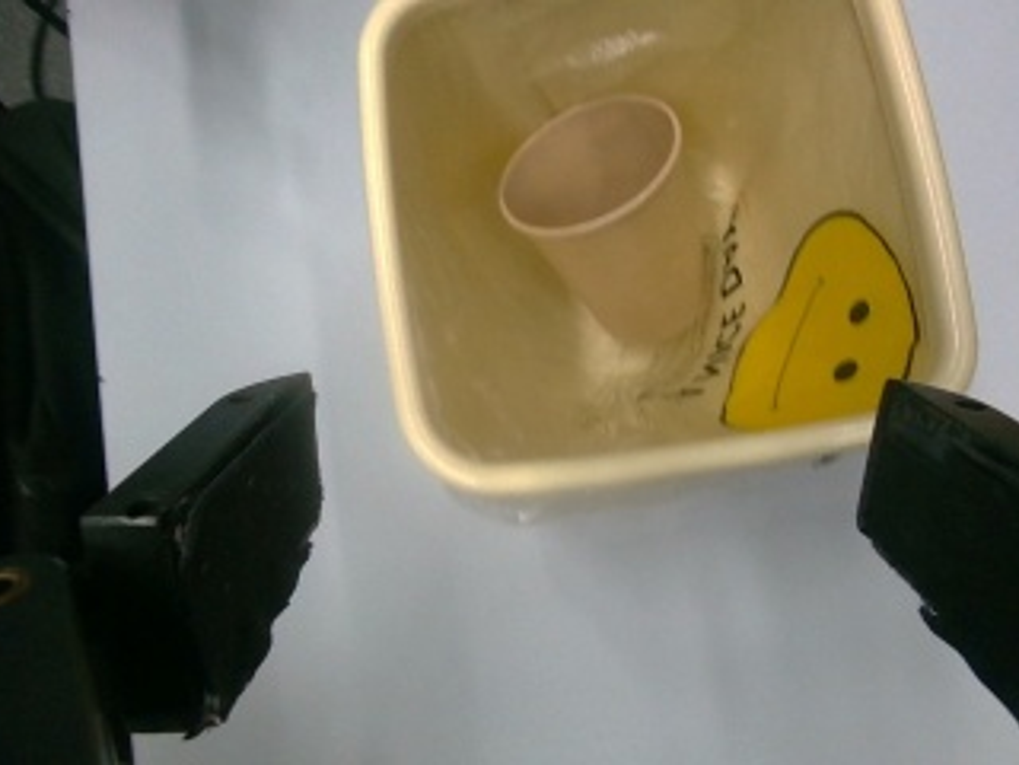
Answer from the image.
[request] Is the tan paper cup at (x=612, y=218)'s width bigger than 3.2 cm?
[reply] Yes
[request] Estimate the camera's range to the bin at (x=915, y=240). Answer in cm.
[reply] Around 19.5 cm
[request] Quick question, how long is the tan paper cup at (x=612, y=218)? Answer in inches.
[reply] Around 3.7 in
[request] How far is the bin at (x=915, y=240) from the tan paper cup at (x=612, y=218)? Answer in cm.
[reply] Around 9.1 cm
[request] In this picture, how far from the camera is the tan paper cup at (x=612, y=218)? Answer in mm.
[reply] Around 234 mm
